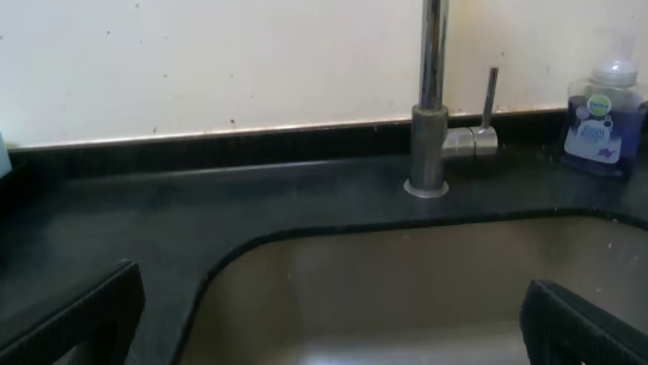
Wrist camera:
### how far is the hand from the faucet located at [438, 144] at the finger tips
33.9 cm away.

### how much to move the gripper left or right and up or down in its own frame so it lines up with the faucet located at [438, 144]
Move the gripper 10.7 cm to the right and 11.2 cm down.

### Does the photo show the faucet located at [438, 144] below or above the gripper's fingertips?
In the photo, the faucet located at [438, 144] is above the gripper's fingertips.

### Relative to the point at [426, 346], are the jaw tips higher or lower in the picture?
The jaw tips are higher in the picture.

